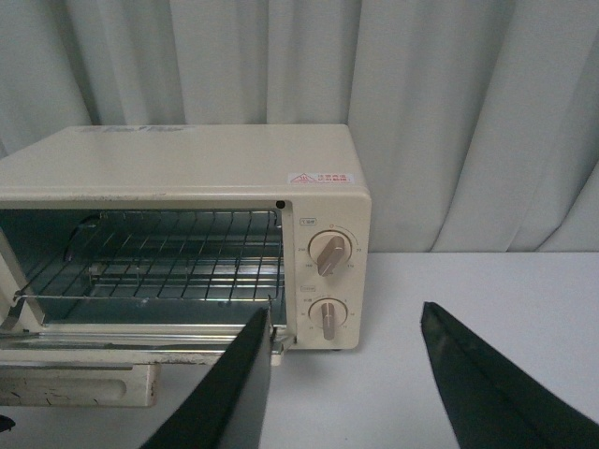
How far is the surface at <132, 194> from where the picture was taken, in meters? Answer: 0.29 m, roughly.
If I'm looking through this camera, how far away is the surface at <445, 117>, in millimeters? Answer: Around 456 mm.
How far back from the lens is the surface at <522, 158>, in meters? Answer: It's about 0.46 m away.
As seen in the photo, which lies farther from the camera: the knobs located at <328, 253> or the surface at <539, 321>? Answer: Farther: the surface at <539, 321>
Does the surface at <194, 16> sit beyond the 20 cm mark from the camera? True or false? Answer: true
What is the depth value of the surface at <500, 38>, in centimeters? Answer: Looks like 41 cm.
